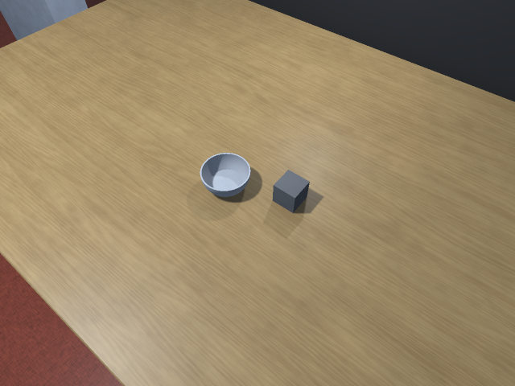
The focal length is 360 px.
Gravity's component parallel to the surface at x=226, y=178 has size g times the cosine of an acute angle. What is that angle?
around 90 deg
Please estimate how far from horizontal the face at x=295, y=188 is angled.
around 1 deg
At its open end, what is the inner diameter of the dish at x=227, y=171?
around 84 millimetres
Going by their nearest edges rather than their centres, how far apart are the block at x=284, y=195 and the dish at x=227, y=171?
around 48 millimetres
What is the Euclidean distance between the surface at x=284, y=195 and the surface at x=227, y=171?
around 133 millimetres
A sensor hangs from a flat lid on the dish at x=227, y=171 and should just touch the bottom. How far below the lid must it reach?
around 31 millimetres
